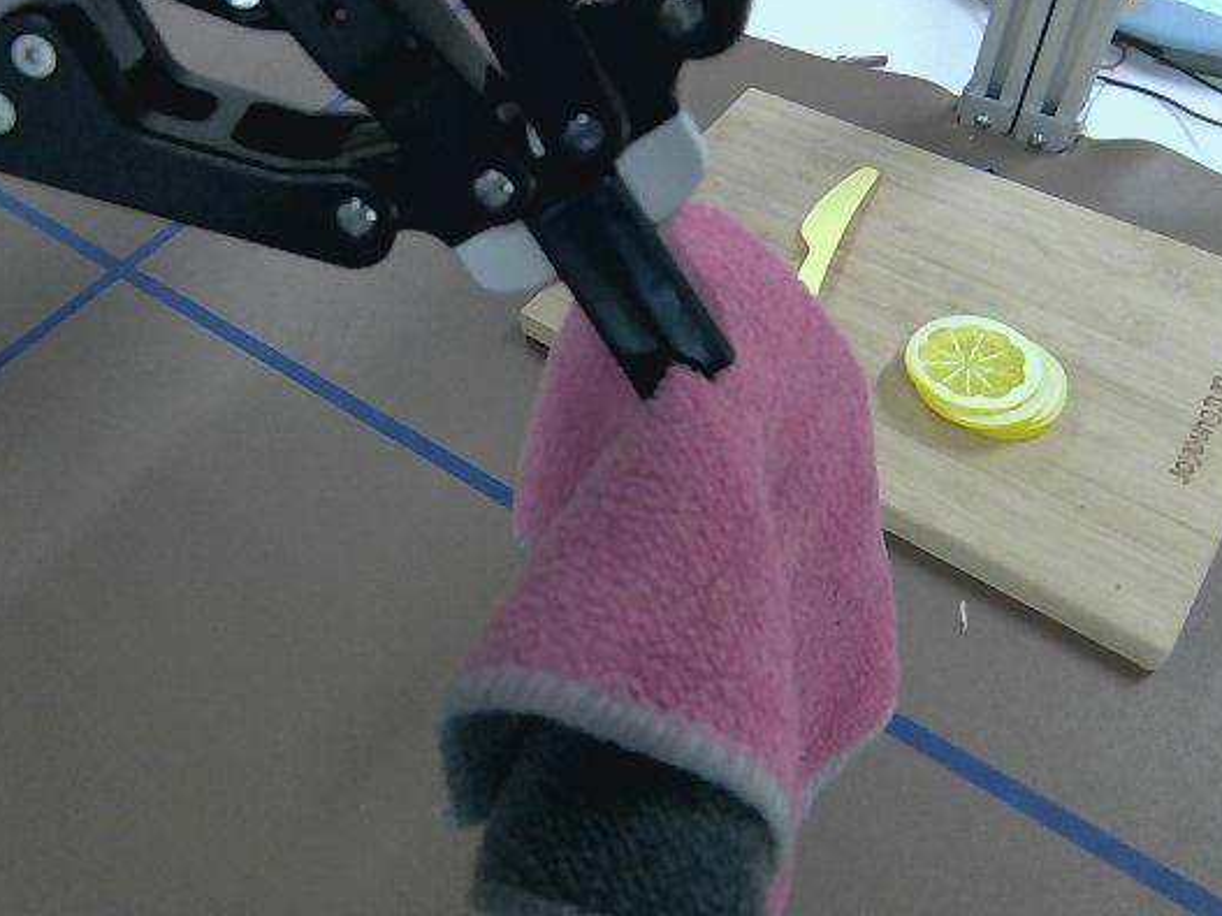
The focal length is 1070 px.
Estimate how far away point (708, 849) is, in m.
0.152
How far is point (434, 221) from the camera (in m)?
0.168
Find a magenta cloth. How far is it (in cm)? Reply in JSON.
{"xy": [699, 620], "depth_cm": 16.3}
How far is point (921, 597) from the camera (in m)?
0.460
